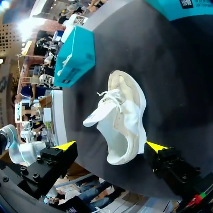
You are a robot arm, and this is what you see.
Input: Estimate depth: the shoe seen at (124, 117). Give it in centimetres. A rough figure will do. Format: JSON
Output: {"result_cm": 23}
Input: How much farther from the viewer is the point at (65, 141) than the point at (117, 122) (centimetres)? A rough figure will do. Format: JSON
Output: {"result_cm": 98}
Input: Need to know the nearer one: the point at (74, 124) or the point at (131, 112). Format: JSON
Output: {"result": "point at (131, 112)"}
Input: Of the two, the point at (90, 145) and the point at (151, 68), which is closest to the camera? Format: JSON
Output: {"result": "point at (151, 68)"}
